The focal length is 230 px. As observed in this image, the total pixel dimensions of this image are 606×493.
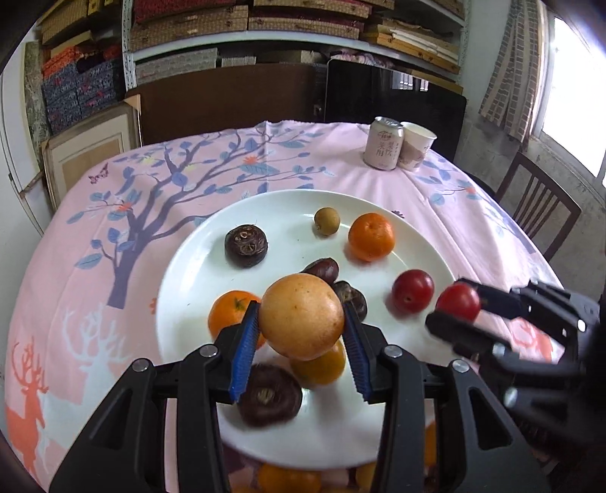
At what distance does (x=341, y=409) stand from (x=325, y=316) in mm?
91

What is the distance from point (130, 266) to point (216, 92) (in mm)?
952

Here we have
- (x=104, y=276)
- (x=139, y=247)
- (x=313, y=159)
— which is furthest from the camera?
(x=313, y=159)

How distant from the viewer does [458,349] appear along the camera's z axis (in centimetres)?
9.1

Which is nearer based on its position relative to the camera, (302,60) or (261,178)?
(261,178)

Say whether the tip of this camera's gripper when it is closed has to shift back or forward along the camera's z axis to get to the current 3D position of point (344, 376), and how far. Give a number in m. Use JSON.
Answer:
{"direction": "forward", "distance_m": 0.022}

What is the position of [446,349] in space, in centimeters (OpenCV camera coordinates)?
(11.9, 8.1, 15.0)

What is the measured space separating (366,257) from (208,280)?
147mm

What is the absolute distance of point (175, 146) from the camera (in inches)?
16.02

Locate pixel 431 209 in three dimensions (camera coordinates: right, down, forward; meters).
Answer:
(0.207, -0.064, 0.321)

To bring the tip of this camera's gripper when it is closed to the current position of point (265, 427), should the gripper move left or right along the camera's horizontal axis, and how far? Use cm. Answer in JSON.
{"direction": "left", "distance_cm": 2.1}

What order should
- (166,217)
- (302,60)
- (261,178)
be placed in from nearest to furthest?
(166,217) < (261,178) < (302,60)

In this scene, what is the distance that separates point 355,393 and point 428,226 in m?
0.245

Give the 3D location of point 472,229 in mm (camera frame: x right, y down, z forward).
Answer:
(269, -32, 289)

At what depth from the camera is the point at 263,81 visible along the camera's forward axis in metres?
0.841

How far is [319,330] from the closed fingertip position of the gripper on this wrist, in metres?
0.033

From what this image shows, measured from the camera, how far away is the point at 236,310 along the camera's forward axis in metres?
0.143

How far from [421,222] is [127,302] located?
372 mm

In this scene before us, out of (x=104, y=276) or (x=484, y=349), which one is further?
(x=104, y=276)

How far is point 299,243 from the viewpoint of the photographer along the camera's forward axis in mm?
240

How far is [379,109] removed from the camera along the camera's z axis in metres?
0.969

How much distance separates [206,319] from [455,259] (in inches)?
11.31

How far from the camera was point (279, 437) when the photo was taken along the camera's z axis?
0.111 m

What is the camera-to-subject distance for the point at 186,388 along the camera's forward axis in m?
0.055

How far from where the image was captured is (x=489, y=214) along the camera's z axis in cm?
31.3

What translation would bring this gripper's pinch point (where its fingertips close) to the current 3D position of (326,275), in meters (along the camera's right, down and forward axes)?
(0.020, -0.015, 0.046)

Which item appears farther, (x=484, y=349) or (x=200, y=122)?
(x=200, y=122)
